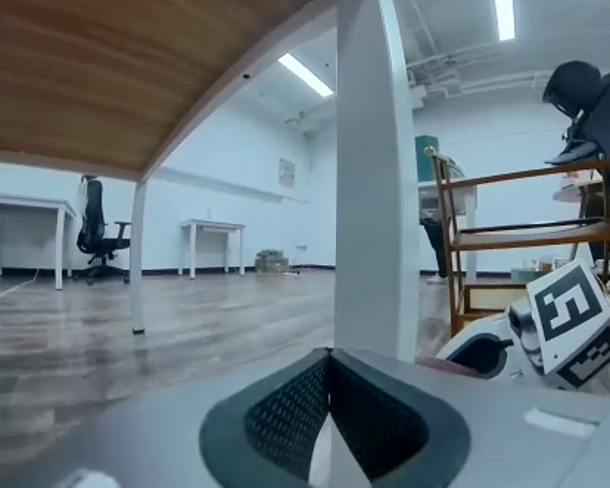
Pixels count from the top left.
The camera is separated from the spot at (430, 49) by 235.0 cm.
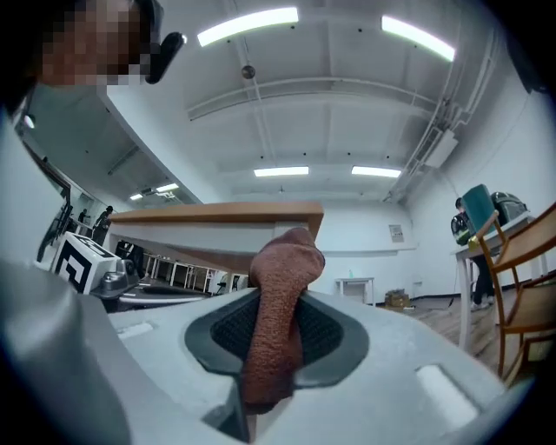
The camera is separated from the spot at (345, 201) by 370.7 cm.
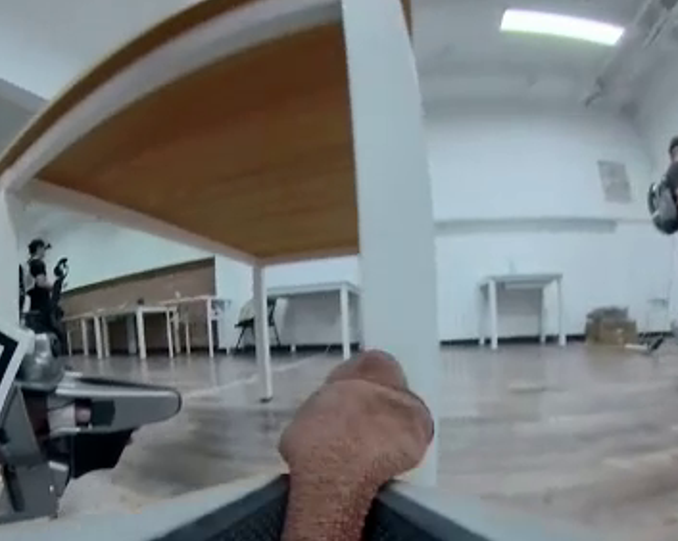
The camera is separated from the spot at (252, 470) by 61.5 cm.
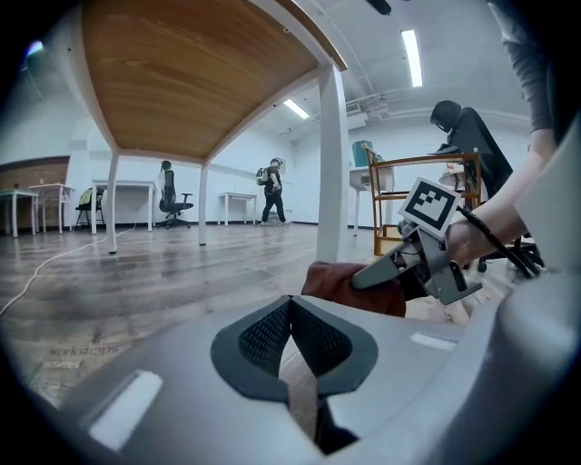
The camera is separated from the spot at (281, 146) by 421.2 cm.
